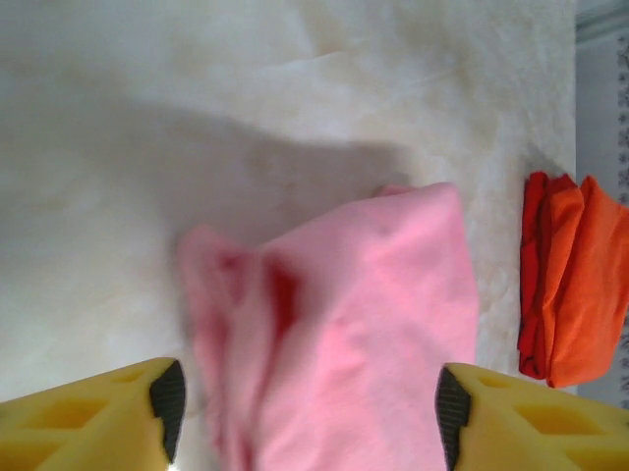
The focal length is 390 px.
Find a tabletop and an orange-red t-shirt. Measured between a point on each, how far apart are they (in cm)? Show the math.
Tabletop: at (197, 88), depth ≈ 16.0 cm
Orange-red t-shirt: at (580, 280), depth ≈ 36.7 cm
Gap across the image ≈ 32.4 cm
Depth gap = 36.7 − 16.0 = 20.7 cm
Total distance = √(gap across the image² + depth gap²) = √(32.4² + 20.7²) = 38.4 cm
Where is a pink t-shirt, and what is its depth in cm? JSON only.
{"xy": [374, 314], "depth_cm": 16.7}
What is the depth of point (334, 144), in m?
0.214
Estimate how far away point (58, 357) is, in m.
0.126
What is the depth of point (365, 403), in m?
0.157
